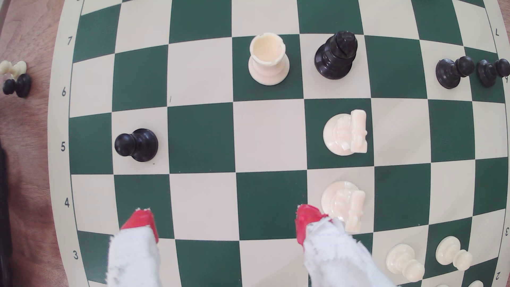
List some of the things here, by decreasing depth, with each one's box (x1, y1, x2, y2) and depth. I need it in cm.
- green and white chessboard: [48, 0, 510, 287], 17.3 cm
- black chess pawn: [3, 74, 31, 98], 16.9 cm
- black chess pawn: [114, 128, 158, 162], 16.6 cm
- white chess pawn: [386, 244, 425, 282], 16.2 cm
- white chess pawn: [321, 181, 365, 232], 16.2 cm
- white chess pawn: [436, 236, 473, 271], 16.2 cm
- black chess pawn: [436, 56, 475, 89], 16.1 cm
- white chess knight: [323, 109, 367, 156], 16.0 cm
- black chess pawn: [476, 59, 510, 87], 15.9 cm
- black chess pawn: [314, 31, 358, 79], 14.9 cm
- white chess pawn: [248, 33, 290, 86], 14.2 cm

